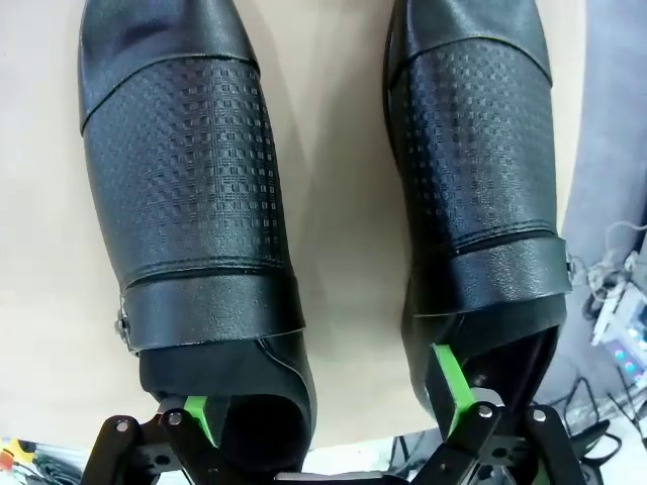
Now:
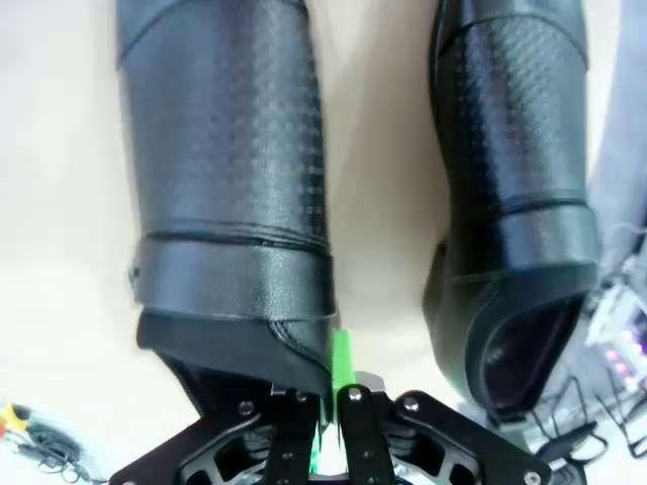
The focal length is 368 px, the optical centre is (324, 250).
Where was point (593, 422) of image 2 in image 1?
[605, 420]
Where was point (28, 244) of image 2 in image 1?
[18, 291]
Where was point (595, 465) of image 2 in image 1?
[610, 463]
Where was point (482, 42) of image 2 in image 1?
[426, 75]
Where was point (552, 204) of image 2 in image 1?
[511, 238]
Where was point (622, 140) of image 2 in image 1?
[614, 138]
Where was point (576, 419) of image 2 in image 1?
[588, 419]
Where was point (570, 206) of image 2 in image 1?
[531, 239]
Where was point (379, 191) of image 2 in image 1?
[343, 228]
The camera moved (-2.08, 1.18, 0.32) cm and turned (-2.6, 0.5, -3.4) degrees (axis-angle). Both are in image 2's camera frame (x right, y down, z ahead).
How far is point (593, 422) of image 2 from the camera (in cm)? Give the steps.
In image 1: (605, 420)
Lens distortion: too large to triangulate
Estimated depth ≈ 175.1 cm
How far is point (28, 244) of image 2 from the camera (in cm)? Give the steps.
In image 1: (18, 291)
Lens distortion: too large to triangulate
Estimated depth ≈ 19.3 cm
